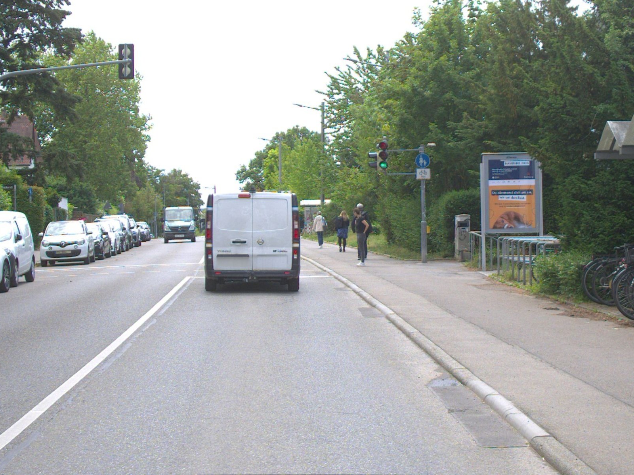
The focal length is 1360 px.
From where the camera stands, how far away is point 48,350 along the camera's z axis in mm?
14897

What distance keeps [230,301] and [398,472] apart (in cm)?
1526

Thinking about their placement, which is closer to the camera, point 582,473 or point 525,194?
point 582,473

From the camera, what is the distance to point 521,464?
8.33 metres

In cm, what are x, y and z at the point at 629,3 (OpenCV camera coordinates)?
(531, -396, 2314)

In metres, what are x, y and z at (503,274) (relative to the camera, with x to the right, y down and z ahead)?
(4.22, 0.82, 30.77)

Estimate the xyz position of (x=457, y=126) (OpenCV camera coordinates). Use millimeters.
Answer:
(4535, -3561, 44038)

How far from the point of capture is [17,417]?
9.99 metres

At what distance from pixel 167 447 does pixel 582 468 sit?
8.73ft

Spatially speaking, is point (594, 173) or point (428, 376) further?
point (594, 173)

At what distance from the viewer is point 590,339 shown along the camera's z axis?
1565cm

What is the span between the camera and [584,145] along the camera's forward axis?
2316 centimetres

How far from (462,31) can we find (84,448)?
1441 inches

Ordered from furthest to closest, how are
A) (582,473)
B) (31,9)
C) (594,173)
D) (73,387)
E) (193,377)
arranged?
(31,9), (594,173), (193,377), (73,387), (582,473)

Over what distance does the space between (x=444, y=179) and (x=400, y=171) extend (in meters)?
3.38

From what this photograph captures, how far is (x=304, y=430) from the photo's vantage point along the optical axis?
9582 mm

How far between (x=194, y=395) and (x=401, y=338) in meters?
5.62

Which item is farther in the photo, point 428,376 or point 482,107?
point 482,107

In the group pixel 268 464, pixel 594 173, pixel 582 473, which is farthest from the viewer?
pixel 594 173

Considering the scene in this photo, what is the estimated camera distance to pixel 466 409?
10.6 meters

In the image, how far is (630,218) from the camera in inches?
857

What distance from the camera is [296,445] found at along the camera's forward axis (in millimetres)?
8964

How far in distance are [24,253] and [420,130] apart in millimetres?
16350
